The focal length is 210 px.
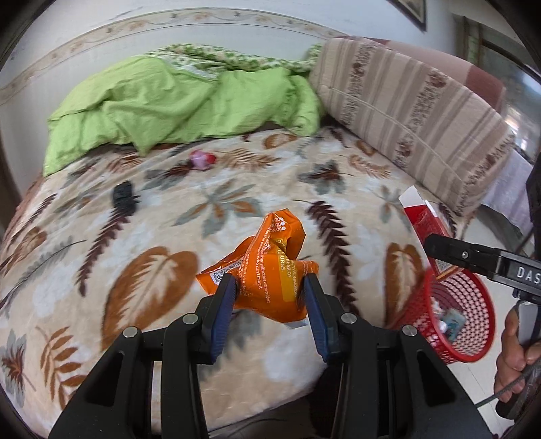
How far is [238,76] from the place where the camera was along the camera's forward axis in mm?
646

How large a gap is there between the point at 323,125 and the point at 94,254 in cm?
89.3

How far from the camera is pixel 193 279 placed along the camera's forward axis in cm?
24.5

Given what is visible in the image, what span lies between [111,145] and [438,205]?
1027mm

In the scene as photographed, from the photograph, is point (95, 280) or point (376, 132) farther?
point (376, 132)

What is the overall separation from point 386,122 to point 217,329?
2.337 ft

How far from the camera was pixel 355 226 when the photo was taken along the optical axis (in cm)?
34.1

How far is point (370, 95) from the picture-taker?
0.533m

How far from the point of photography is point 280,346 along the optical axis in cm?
19.8

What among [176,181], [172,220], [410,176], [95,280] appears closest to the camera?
[95,280]

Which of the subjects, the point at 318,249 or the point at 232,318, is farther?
the point at 318,249

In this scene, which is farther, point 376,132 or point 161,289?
point 376,132

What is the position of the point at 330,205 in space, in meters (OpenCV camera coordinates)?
(0.116, -0.039, 0.386)

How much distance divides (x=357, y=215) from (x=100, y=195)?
547mm

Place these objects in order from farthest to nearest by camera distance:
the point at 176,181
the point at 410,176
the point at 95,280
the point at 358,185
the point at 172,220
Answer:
the point at 410,176 → the point at 358,185 → the point at 176,181 → the point at 172,220 → the point at 95,280

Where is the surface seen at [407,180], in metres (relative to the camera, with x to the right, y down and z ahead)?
(0.415, -0.135, 0.518)

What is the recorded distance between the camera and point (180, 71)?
20.04 inches

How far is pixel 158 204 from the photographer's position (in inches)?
13.98

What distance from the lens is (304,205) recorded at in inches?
14.97

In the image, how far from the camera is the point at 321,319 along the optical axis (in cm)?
7.7

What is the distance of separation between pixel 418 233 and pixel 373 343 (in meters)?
0.126

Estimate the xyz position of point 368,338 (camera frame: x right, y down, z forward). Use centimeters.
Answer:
(3.6, 4.2, 6.2)

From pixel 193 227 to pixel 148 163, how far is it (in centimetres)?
29.9
